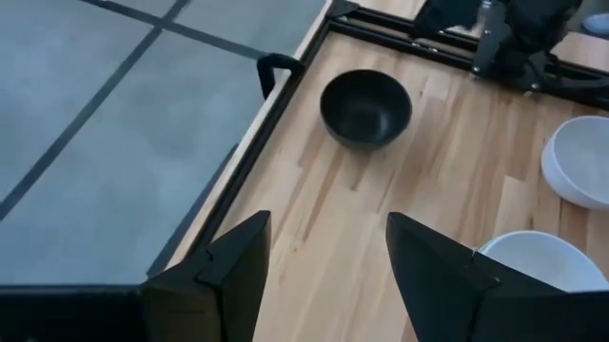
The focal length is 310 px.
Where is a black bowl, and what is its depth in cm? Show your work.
Position in the image: (366, 105)
Edge pixels: (321, 109), (411, 109)
Size in pixels = 411 − 321 = 90 px
Actual size ≈ 15.0 cm
Depth = focal length × actual size ÷ size in pixels = 310 × 15.0 ÷ 90 = 51.7 cm
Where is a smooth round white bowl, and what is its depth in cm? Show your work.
Position in the image: (576, 150)
Edge pixels: (575, 118), (575, 203)
Size in pixels = 203 − 118 = 85 px
Actual size ≈ 13.7 cm
Depth = focal length × actual size ÷ size in pixels = 310 × 13.7 ÷ 85 = 50.0 cm
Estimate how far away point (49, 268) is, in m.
1.35
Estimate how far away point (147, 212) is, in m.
1.44
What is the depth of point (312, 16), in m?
1.94
